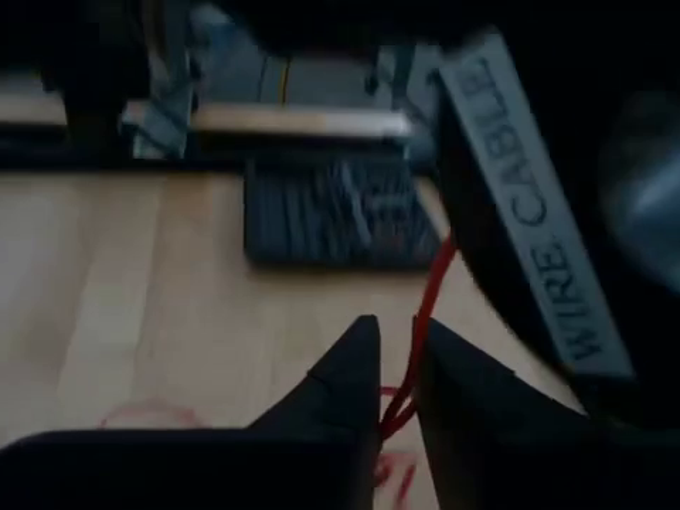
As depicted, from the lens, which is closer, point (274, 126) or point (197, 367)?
point (197, 367)

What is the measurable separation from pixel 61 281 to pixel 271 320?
162mm

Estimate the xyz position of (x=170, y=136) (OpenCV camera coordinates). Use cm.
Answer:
(-17.9, -12.5, 49.1)

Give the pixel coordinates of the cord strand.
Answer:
[418,347]

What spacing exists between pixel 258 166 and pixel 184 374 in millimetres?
249

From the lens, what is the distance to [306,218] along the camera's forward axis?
433mm

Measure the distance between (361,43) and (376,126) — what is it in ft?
1.832

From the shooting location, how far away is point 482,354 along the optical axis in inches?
3.22

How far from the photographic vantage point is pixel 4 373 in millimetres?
286

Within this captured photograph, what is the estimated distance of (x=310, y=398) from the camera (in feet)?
0.217

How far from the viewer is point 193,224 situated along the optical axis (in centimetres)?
42.5

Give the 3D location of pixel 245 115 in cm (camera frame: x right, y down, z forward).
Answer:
(-12.2, -18.1, 60.0)

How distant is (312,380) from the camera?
72 mm

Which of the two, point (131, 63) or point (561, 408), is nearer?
point (561, 408)

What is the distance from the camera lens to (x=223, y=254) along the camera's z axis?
0.399 m

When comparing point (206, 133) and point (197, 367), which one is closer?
point (197, 367)

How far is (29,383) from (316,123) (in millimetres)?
435

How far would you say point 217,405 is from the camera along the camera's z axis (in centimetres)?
28.8
